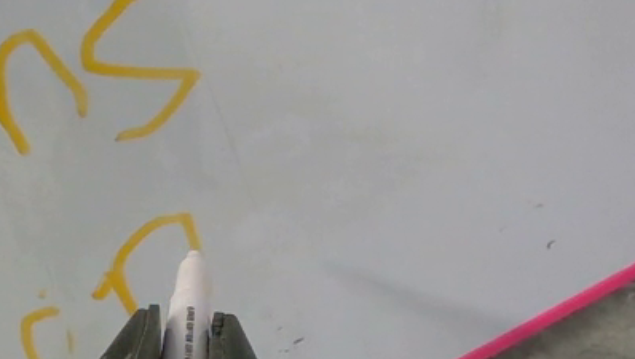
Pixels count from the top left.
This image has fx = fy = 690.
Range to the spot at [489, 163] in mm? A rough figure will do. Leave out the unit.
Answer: 248
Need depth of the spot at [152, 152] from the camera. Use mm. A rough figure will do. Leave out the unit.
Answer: 226
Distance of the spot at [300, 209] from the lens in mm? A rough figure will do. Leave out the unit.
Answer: 240
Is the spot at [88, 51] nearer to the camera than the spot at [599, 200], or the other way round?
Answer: spot at [88, 51]
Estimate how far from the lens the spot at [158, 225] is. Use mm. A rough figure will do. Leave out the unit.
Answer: 232
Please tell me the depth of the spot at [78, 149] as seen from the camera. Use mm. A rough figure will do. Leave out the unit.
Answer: 221
